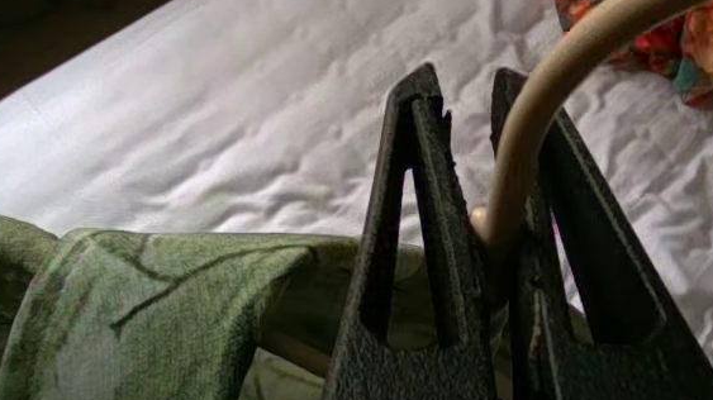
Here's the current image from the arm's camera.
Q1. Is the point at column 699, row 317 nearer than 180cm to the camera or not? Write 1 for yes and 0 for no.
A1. 1

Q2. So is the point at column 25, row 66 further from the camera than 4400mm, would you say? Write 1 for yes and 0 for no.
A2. 0

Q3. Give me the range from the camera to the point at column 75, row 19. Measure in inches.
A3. 80.1

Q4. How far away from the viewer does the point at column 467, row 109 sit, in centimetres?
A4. 93.0

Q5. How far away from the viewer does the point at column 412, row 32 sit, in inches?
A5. 38.8

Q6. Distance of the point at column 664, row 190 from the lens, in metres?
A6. 0.884

